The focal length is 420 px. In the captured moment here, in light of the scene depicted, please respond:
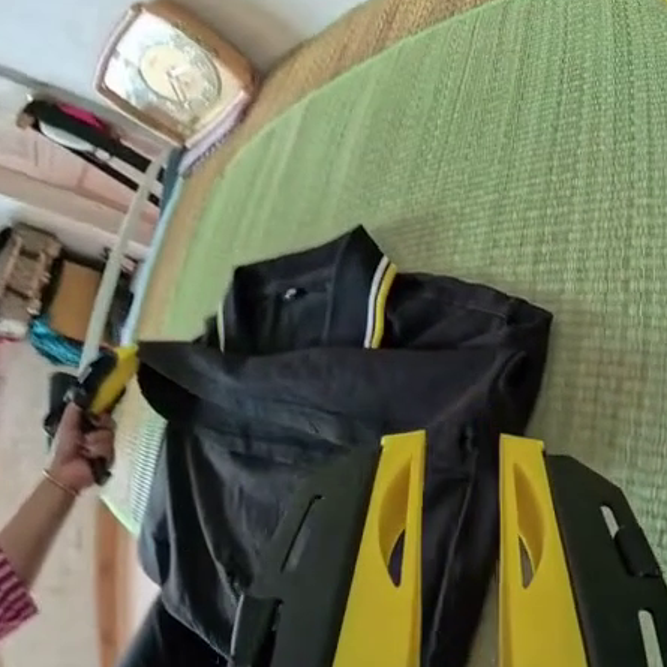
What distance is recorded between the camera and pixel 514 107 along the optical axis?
0.944ft

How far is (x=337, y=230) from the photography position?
0.400 metres

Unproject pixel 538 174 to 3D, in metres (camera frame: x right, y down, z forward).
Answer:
(0.124, -0.110, 0.248)

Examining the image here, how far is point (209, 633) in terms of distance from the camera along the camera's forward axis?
1.047ft

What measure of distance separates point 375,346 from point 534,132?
18.8 centimetres

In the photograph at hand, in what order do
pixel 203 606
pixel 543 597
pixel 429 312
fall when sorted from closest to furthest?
1. pixel 543 597
2. pixel 429 312
3. pixel 203 606

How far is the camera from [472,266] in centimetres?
26.1

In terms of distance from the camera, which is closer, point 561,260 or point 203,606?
point 561,260

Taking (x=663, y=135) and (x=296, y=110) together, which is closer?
(x=663, y=135)

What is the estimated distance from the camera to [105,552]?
7.904ft

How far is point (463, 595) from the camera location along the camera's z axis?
0.169 m

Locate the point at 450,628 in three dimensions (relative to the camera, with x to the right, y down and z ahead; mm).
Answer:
(52, 146, 167)

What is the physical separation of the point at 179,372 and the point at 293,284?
0.146m

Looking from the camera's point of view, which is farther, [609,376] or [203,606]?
[203,606]

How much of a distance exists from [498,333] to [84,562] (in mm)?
3110

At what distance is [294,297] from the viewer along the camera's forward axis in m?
0.402

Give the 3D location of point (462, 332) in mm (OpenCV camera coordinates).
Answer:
(72, -3, 233)

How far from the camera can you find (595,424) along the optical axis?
0.166 metres

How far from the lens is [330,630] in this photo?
2.35 inches

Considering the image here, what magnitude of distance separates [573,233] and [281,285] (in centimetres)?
28.1

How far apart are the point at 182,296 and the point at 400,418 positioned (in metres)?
0.568

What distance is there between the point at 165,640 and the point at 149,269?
80.7cm

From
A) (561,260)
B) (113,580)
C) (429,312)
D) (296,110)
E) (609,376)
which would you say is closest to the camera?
(609,376)
